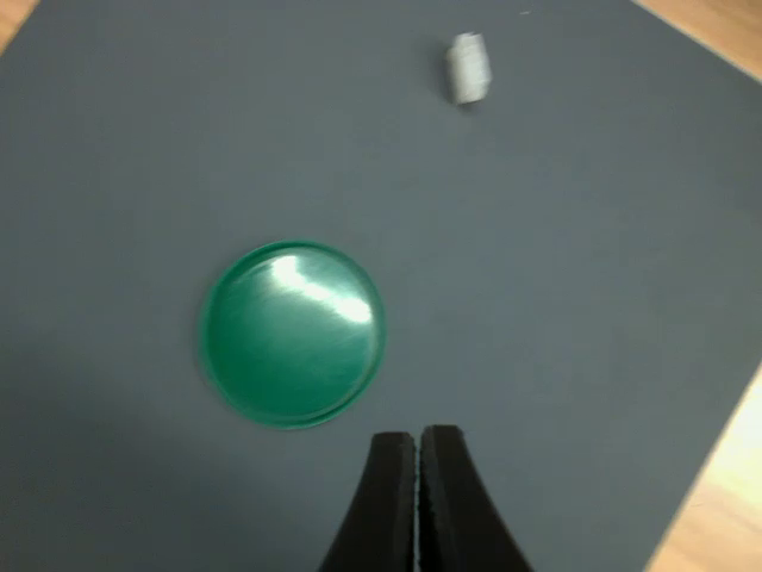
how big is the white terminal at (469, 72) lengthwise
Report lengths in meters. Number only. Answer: 0.032
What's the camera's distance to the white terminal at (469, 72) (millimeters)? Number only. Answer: 345
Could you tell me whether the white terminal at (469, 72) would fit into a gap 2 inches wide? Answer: Yes
